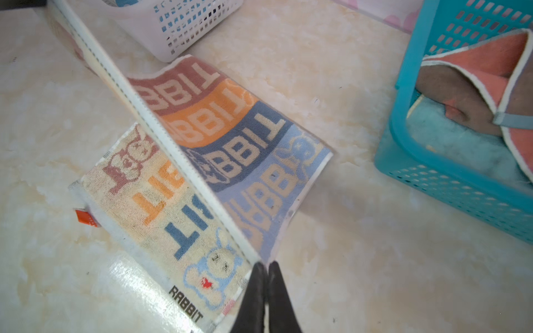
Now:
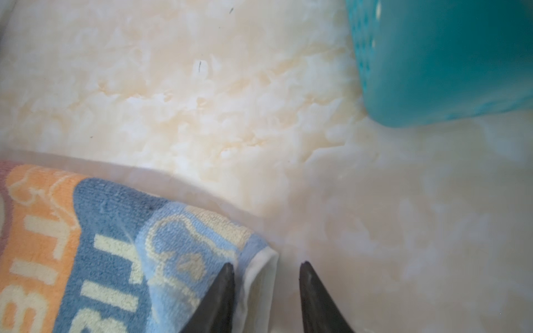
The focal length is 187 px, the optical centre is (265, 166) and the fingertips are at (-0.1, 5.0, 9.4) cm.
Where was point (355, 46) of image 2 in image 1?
[382, 135]
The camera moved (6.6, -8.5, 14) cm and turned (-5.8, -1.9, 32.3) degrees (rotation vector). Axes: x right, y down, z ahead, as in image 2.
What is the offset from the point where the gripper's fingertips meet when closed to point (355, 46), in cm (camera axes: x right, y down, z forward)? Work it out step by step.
In image 1: (382, 135)
Lens distortion: small
With the camera's turn undone = (382, 135) rotated by (5.8, 1.9, -32.3) degrees = (353, 52)
Parallax in y = 52 − 46 = 6 px, too small to triangulate
Depth ≈ 11.3 cm
Right of the camera ≈ 5.5 cm
Down from the camera ≈ -6.8 cm
Offset = (right, down, depth) − fingertips = (5.5, -6.8, 11.3) − (-0.1, 5.0, 9.4) = (5.6, -11.8, 1.9) cm
Is that point where the fingertips would close? no
